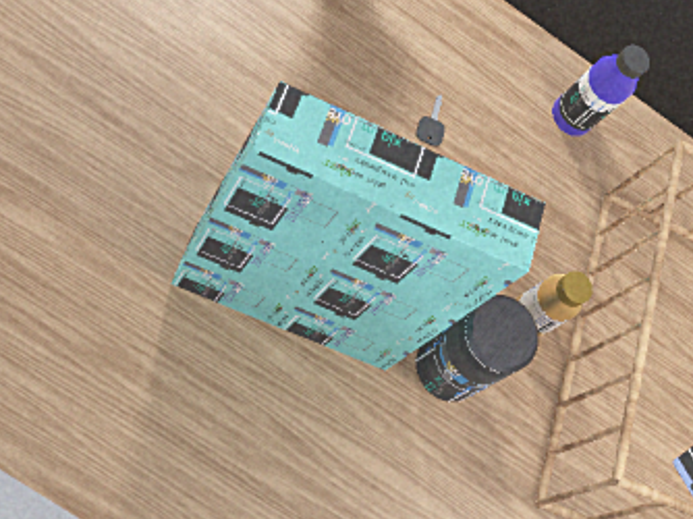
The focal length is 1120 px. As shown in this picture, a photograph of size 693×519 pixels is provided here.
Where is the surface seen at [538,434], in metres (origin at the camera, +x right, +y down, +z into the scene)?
(0.177, 0.162, 1.034)

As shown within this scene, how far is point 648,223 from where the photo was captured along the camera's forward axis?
1150mm

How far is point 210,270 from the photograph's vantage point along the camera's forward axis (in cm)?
92.0

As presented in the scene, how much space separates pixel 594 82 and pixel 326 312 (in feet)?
1.214

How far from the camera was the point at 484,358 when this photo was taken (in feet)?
2.973

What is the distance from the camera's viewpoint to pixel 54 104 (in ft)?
3.256

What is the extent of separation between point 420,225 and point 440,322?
0.155 m

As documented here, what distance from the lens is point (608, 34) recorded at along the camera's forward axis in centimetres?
161.9

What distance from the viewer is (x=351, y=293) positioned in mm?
875

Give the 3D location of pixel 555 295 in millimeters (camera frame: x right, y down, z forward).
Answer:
(187, 33, 997)

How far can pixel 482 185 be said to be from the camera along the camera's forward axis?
0.759 m

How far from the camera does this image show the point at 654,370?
1.095m

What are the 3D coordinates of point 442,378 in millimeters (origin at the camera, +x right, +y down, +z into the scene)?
(84, 103, 974)

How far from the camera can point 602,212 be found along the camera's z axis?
3.691 feet
